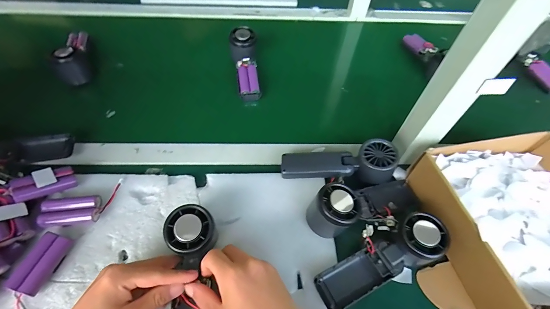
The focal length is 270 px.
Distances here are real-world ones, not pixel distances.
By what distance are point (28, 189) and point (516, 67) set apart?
0.89 metres

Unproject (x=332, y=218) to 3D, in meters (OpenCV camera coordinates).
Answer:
(0.068, 0.076, 0.323)

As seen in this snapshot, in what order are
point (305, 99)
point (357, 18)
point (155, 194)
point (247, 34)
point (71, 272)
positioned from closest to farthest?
1. point (71, 272)
2. point (155, 194)
3. point (247, 34)
4. point (357, 18)
5. point (305, 99)

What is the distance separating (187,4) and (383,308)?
76.4 centimetres

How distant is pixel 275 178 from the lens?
1.324 feet

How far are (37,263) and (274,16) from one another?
2.169 feet

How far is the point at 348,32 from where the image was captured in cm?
73.8

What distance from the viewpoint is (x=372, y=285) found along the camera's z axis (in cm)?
30.8

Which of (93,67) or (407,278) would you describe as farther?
(93,67)

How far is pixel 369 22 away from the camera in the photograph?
703 millimetres

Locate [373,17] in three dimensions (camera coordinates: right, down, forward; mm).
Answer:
(255, -357, 702)

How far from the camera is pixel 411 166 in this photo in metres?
0.40

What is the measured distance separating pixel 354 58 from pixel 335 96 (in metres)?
0.14

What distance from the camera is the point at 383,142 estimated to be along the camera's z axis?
386 mm

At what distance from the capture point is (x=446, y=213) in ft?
1.13

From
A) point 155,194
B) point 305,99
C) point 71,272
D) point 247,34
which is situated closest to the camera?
point 71,272

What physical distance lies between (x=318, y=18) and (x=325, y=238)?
58.5 cm

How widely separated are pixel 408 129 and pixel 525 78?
387 millimetres

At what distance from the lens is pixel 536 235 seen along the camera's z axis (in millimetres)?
315

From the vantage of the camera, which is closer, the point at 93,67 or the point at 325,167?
the point at 325,167

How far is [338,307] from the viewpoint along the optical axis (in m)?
0.30

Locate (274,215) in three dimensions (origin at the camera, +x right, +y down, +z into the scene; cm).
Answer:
(0.0, 8.3, 37.3)

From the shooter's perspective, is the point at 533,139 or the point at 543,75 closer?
the point at 533,139
